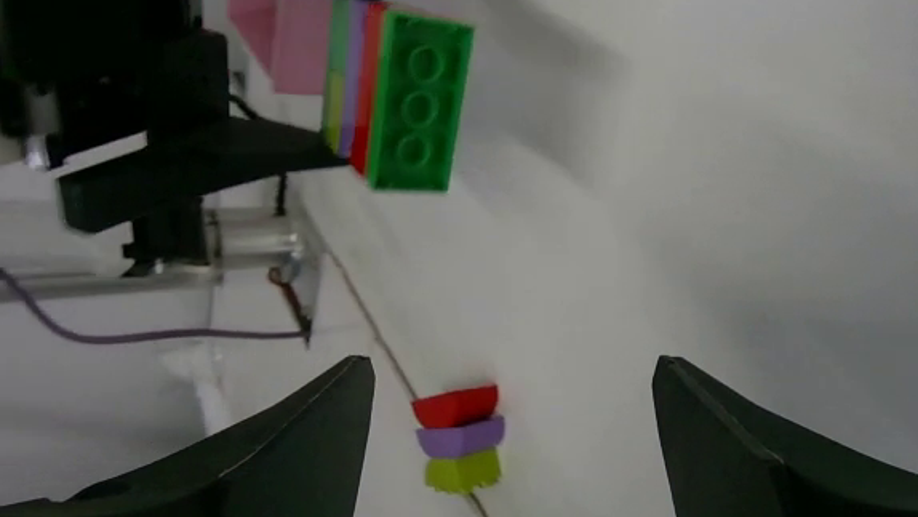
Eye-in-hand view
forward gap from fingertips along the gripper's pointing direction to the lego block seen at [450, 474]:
9 centimeters
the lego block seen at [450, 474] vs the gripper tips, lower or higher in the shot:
Lower
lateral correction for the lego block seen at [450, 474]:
Left
